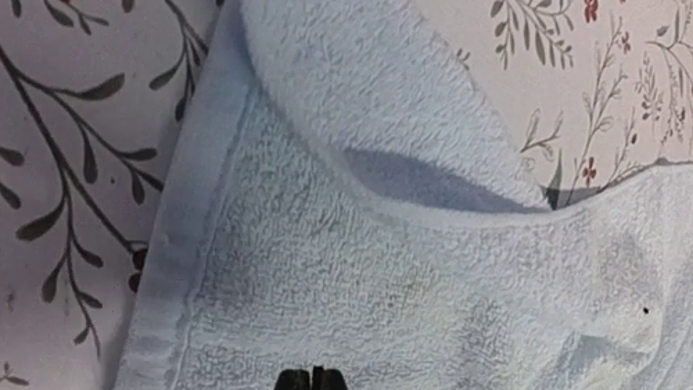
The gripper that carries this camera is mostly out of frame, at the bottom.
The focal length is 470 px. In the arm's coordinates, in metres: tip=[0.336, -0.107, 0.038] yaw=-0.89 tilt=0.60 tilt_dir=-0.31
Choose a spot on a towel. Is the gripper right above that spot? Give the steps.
Towel: pixel (355, 224)
Where the gripper would land: (252, 327)
Offset right in the image ≈ 0.032 m
Offset up in the image ≈ 0.025 m
Image right, in the arm's axes = (cos(yaw), sin(yaw)) = (cos(-0.89), sin(-0.89)) = (0.629, -0.777)
Image up, in the arm's axes = (-sin(yaw), cos(yaw)) = (0.777, 0.629)
Move = offset right × image right + offset up × image up = 0.032 × (0.629, -0.777) + 0.025 × (0.777, 0.629) = (0.040, -0.009) m
Goal = tip + move = (0.336, -0.107) + (0.040, -0.009) = (0.376, -0.116) m
Length of the move = √(0.040² + (-0.009)²) = 0.041 m
Lined up (within 0.02 m)? 0.041 ≥ 0.02, so no
